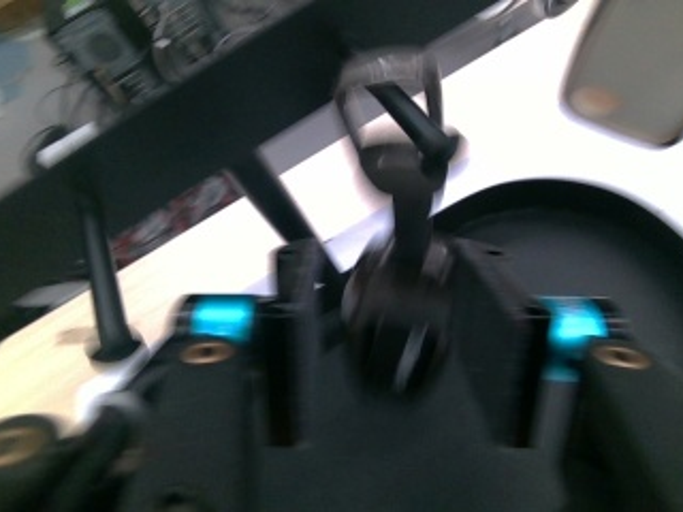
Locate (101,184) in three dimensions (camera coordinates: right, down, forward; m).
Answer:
(-0.051, -0.015, 0.098)

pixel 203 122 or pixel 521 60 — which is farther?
pixel 521 60

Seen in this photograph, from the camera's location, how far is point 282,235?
0.532ft

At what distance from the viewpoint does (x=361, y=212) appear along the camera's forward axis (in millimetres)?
320

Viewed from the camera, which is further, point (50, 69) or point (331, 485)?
point (50, 69)

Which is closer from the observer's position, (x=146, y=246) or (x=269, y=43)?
(x=269, y=43)

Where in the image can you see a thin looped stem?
(413, 216)

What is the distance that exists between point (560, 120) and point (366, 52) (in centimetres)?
24.0

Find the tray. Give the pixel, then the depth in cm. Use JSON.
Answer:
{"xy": [637, 278], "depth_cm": 23.4}

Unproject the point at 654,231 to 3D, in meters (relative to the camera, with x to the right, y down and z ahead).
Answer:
(0.153, -0.012, 0.225)

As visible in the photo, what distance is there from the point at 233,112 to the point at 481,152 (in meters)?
0.230

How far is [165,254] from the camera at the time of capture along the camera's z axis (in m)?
0.353

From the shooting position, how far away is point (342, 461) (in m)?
0.236

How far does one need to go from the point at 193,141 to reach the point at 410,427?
187 mm

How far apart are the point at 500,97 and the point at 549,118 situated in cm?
4.9

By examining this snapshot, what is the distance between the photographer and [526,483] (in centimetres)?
21.1

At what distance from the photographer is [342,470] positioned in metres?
0.234

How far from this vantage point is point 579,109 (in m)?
0.150

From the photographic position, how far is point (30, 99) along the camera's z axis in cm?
168.0
